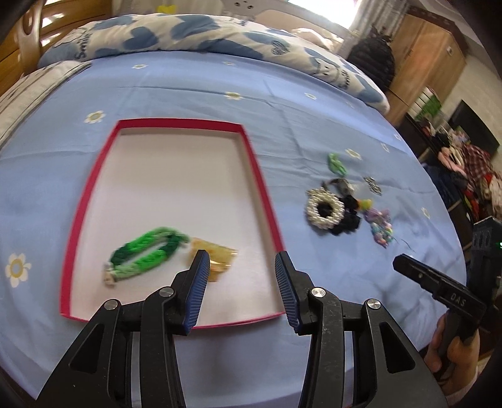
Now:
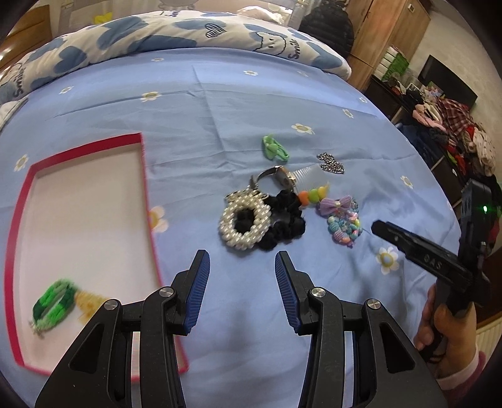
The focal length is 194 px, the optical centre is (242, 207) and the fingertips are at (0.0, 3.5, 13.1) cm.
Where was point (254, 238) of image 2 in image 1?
[335, 221]
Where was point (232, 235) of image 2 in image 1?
[317, 217]
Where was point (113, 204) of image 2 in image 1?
[218, 175]
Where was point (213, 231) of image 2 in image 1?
[301, 214]
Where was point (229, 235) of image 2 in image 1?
[315, 217]
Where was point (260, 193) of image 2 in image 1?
[332, 194]
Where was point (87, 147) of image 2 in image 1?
[182, 122]
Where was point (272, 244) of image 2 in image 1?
[339, 231]
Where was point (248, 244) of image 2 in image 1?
[330, 225]
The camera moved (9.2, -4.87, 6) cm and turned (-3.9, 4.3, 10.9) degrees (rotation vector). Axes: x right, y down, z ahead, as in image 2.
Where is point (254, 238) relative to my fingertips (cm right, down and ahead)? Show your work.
In image 1: (335, 221)
Lens distortion: too large to triangulate
Depth ≈ 18.4 cm
Right of the camera = (x − centre x) × depth / focal length = (254 − 242) × 18.4 / 194 = 1.1 cm
Down from the camera = (y − centre y) × depth / focal length = (238 − 207) × 18.4 / 194 = 2.9 cm
Offset = (right, down, depth) − fingertips = (1.1, 2.9, 18.4) − (0.0, 3.5, 13.1) = (1.1, -0.6, 5.3) cm
Between the fingers? no
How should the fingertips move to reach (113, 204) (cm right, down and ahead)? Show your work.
In image 1: (218, 175)
Lens distortion: too large to triangulate
Depth ≈ 19.4 cm
Right of the camera ≈ -15.3 cm
Down from the camera ≈ -0.4 cm
Offset = (right, down, depth) − fingertips = (-15.3, -0.4, 19.4) − (0.0, 3.5, 13.1) = (-15.3, -3.9, 6.3) cm
Between the fingers? no
